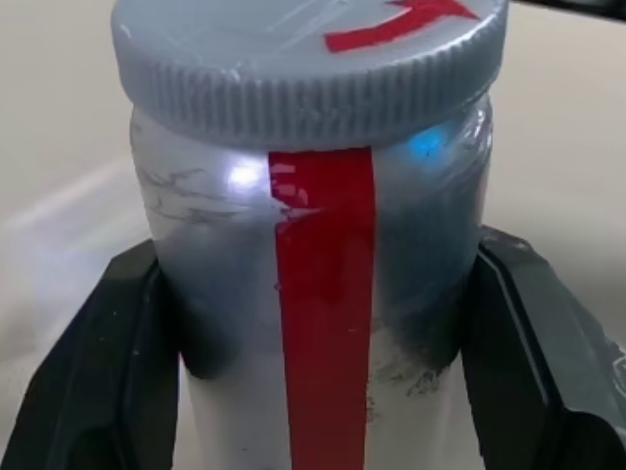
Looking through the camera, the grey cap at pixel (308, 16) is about eighty-one millimetres away.
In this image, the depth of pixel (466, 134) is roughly eighty-five millimetres.
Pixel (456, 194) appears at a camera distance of eighty-eight millimetres.
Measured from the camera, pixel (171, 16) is eighty-two millimetres away.
